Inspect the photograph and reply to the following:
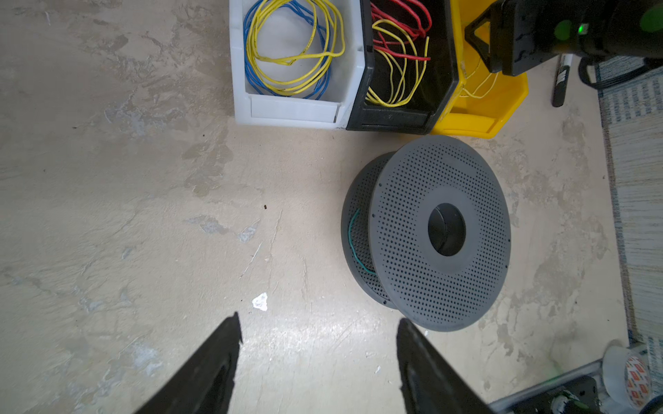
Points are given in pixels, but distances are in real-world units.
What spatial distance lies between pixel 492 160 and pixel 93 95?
53.0 cm

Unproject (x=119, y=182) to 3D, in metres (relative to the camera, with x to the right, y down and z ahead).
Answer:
(-0.187, -0.015, 0.219)

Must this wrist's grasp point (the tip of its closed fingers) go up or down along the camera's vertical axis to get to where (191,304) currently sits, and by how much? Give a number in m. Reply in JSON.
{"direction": "down", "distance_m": 0.046}

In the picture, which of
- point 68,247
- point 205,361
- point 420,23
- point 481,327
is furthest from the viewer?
point 481,327

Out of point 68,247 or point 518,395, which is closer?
point 68,247

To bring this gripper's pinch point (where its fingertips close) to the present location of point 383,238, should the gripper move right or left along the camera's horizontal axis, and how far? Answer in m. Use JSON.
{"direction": "right", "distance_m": 0.064}

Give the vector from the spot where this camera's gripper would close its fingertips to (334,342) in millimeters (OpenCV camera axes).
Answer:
(19, 105, 177)

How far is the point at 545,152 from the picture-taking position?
432mm

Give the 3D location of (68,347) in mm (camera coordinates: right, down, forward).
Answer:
(-213, 118, 197)

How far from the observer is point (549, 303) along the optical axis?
39.7 cm

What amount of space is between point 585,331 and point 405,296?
46.6cm

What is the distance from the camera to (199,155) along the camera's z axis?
0.24 m

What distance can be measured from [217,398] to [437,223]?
0.966 ft

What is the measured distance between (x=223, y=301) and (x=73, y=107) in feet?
0.72

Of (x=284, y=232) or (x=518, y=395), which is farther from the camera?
(x=518, y=395)

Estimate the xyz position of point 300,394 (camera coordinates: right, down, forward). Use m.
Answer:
(-0.019, 0.200, 0.254)

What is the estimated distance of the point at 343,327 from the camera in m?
0.28

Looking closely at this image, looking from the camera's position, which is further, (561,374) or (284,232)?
(561,374)

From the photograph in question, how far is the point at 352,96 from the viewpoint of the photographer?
0.24 meters

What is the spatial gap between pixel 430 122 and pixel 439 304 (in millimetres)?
201

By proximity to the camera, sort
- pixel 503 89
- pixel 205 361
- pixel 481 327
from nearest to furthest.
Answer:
pixel 205 361
pixel 503 89
pixel 481 327

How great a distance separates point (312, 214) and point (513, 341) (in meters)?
0.38

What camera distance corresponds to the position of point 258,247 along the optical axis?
253mm

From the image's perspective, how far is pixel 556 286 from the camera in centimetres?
40.8

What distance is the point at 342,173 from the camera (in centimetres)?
29.4

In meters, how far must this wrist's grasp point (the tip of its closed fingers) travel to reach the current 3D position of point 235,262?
0.17

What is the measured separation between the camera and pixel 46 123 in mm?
206
